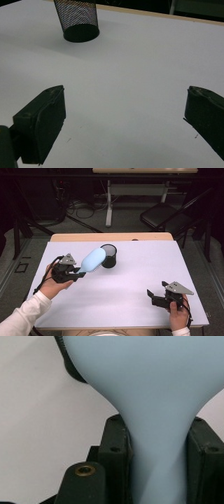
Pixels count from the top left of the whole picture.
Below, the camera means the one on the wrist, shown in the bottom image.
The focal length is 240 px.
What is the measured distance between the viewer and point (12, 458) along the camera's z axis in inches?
10.22

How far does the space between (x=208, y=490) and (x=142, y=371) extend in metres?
0.05

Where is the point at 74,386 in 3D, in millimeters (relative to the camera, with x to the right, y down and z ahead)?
(-43, -39, 295)

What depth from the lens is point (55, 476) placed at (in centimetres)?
24.4

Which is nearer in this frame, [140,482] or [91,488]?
[91,488]

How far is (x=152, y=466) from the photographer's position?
0.299 feet

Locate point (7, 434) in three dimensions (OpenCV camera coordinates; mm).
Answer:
(-112, 16, 275)

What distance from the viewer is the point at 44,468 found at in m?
0.25

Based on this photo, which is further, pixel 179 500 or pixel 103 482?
pixel 179 500

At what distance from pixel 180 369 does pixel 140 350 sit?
0.051 ft

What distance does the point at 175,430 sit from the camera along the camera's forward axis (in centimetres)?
9.1

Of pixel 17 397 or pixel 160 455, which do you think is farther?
pixel 17 397

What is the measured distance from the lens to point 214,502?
8.1 cm

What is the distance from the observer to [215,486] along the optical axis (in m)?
0.08

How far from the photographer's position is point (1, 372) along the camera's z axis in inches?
12.62

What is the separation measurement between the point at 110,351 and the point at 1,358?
0.29 meters
